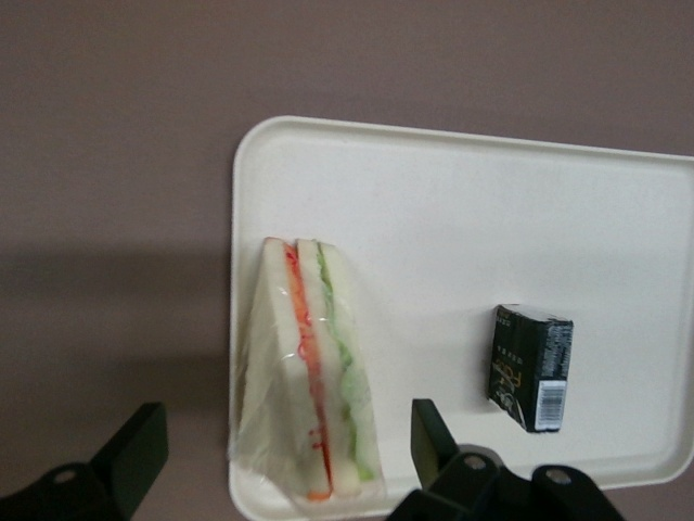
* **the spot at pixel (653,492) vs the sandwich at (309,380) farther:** spot at pixel (653,492)
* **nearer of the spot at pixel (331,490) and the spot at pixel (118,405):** spot at pixel (331,490)
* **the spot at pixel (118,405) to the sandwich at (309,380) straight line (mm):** 141
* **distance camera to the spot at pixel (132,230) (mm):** 256
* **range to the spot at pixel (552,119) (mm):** 305
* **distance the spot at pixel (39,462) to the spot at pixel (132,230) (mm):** 154
